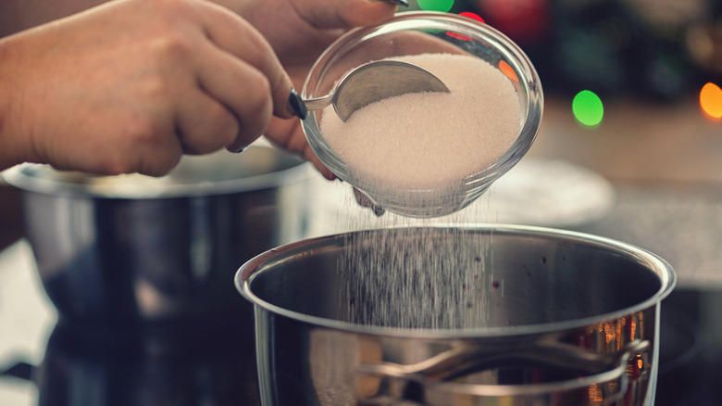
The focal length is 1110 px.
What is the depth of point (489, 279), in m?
0.505
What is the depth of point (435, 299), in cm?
50.9
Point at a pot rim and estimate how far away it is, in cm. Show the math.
Location: (479, 331)
Opposite edges: (238, 290), (675, 279)
Span in the image = sqrt((675 - 238)^2 + (290 - 279)^2) = 437 px
Real span: about 16.7 cm
Depth = focal length * real span / span in the image = 1110 * 16.7 / 437 = 42.4 cm
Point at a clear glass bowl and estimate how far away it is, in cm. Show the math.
Location: (414, 44)
Opposite edges: (301, 94), (541, 105)
Span in the image = sqrt((541 - 301)^2 + (105 - 94)^2) = 240 px
Real span: about 11.7 cm
Depth = focal length * real span / span in the image = 1110 * 11.7 / 240 = 54.1 cm
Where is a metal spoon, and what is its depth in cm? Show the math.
Location: (376, 86)
Opposite edges: (305, 103), (433, 75)
Span in the image = sqrt((433 - 305)^2 + (103 - 75)^2) = 131 px
Real span: about 6.2 cm
Depth = focal length * real span / span in the image = 1110 * 6.2 / 131 = 52.5 cm
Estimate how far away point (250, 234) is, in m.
0.603
